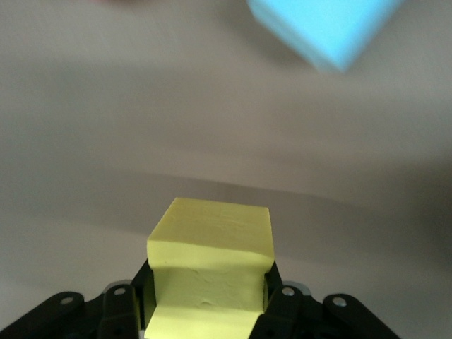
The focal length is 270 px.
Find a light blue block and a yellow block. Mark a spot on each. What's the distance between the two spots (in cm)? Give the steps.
Light blue block: at (328, 32), depth ≈ 13.6 cm
Yellow block: at (210, 254), depth ≈ 12.7 cm
Difference across the image ≈ 12.3 cm
Depth difference = 13.6 − 12.7 = 0.9 cm
Distance = √(difference across the image² + depth difference²) = √(12.3² + 0.9²) = 12.3 cm
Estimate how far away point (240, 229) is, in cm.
14.8
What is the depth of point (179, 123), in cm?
22.3
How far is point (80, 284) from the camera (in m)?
0.300
